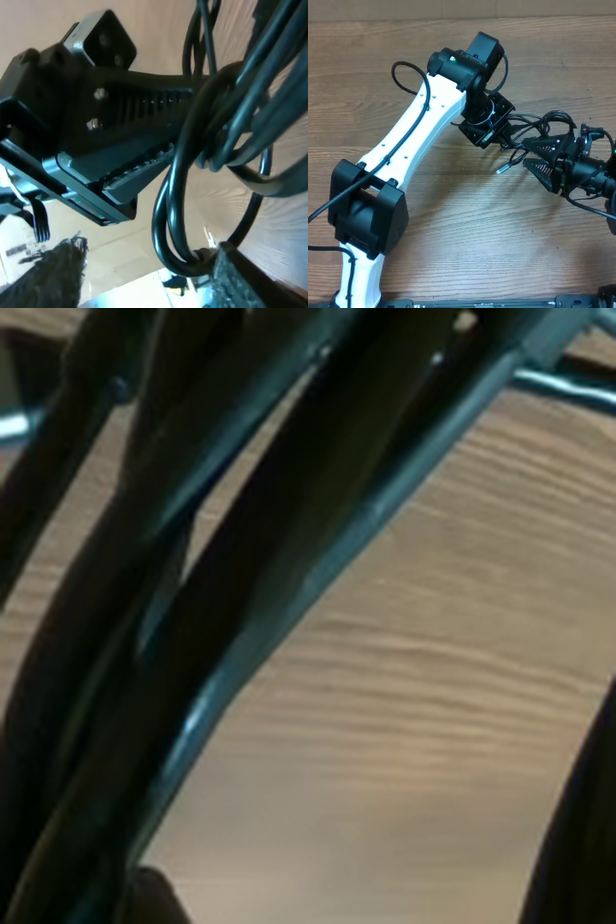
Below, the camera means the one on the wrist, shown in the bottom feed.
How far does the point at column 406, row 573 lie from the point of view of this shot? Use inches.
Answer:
16.2
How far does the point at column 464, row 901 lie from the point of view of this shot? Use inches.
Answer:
29.7
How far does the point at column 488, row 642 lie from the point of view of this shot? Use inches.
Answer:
18.9
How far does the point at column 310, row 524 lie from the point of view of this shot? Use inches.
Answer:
3.2
